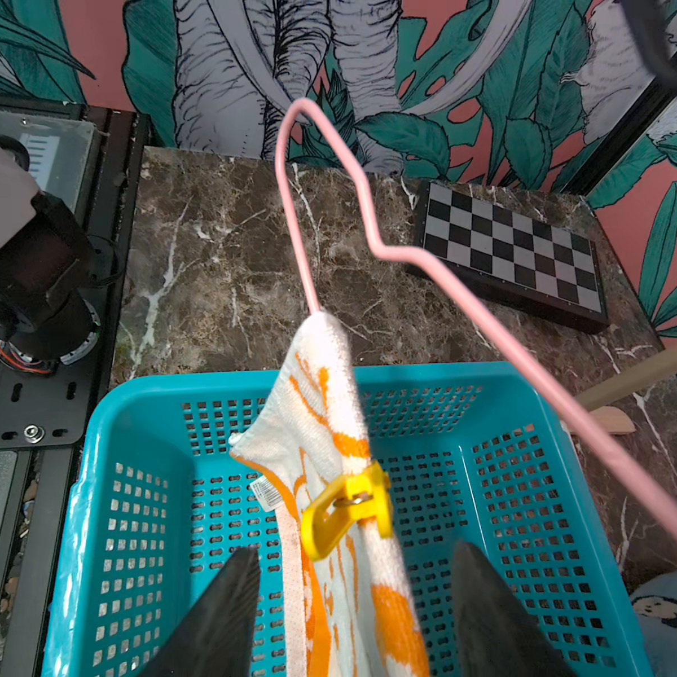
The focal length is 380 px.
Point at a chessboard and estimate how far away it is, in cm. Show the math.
Location: (510, 257)
Edge pixels: (414, 224), (602, 293)
Size in the image = √((602 - 414)² + (293 - 224)²) = 200 px
Real size ≈ 27.5 cm
Depth = focal length × real size / size in the image = 380 × 27.5 / 200 = 52.2 cm
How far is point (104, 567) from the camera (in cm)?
21.6
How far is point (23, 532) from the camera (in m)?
0.29
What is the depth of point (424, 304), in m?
0.47
